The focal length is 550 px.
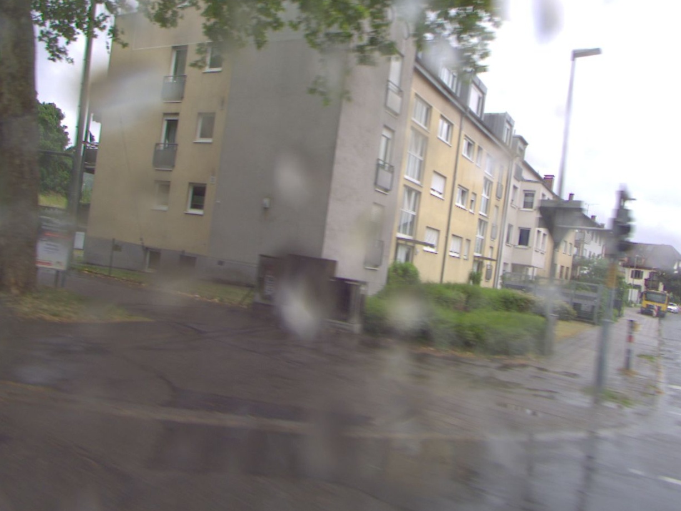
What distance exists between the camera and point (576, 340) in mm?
17614

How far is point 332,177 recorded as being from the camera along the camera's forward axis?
1703 centimetres

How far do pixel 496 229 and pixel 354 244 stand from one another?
21.4 meters

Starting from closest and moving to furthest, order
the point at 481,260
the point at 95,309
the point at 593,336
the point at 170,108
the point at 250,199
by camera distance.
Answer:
1. the point at 95,309
2. the point at 250,199
3. the point at 593,336
4. the point at 170,108
5. the point at 481,260

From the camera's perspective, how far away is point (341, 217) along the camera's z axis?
1766cm

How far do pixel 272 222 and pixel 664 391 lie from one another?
471 inches

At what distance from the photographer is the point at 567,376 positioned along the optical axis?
34.3 feet

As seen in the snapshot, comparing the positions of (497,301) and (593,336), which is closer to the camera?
(593,336)

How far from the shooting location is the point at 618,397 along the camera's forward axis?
9.00 metres

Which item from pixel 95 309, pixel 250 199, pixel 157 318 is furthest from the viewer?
pixel 250 199

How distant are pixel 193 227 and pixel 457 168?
49.3 ft

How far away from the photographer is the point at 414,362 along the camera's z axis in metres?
11.4

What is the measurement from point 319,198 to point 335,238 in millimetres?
1303

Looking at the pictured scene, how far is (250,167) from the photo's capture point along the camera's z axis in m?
18.7

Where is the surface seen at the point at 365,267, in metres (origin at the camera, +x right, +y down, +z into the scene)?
(0.90, 0.42, 19.49)

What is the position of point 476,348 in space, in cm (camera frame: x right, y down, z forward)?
(286, 187, 1145)

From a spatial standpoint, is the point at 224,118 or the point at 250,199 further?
the point at 224,118

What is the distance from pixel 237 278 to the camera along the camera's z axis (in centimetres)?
1872

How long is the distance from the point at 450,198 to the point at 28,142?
23.6 meters

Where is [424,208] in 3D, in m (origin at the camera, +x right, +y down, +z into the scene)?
(4.11, -2.18, 26.61)

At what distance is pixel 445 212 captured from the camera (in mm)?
28970

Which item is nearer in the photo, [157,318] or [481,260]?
[157,318]

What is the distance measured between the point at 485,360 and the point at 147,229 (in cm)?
1660
